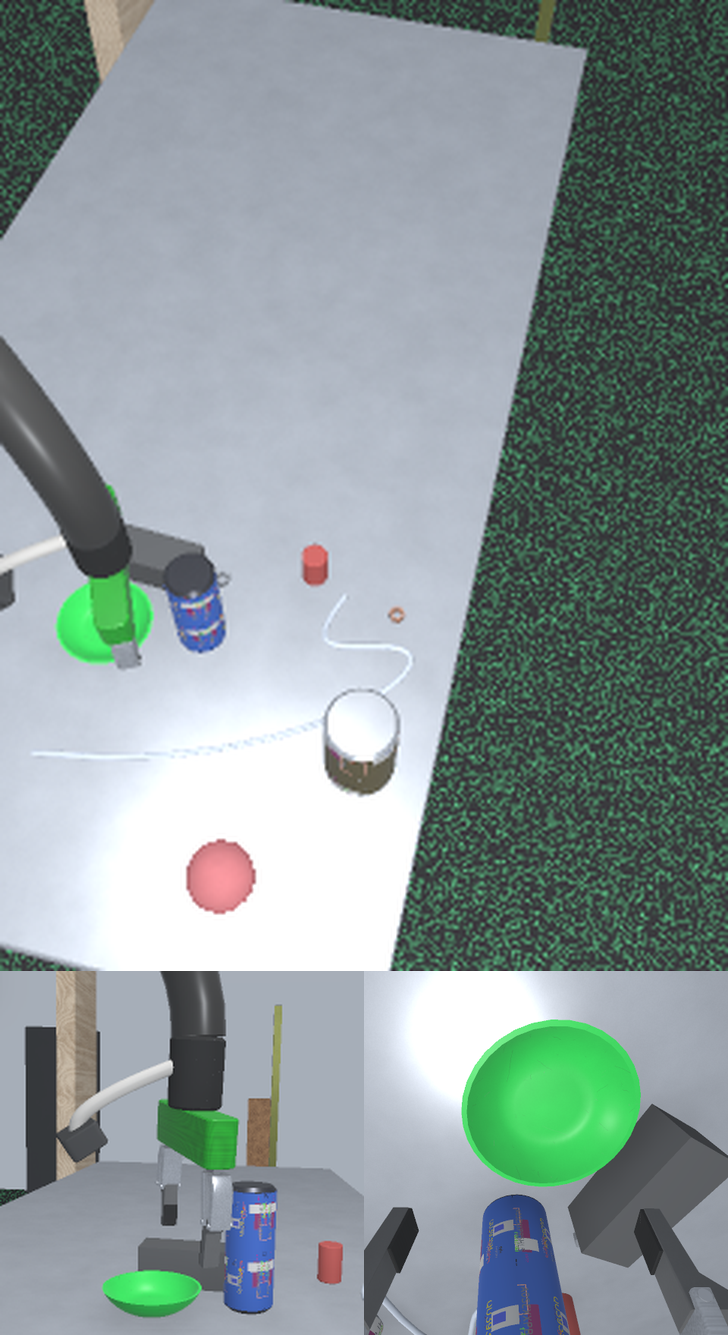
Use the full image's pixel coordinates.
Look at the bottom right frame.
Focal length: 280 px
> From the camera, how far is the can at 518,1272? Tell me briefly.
16.4 cm.
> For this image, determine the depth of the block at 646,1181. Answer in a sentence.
The camera is 17.5 cm from the block at 646,1181.
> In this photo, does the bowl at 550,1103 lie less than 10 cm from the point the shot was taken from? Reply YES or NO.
NO.
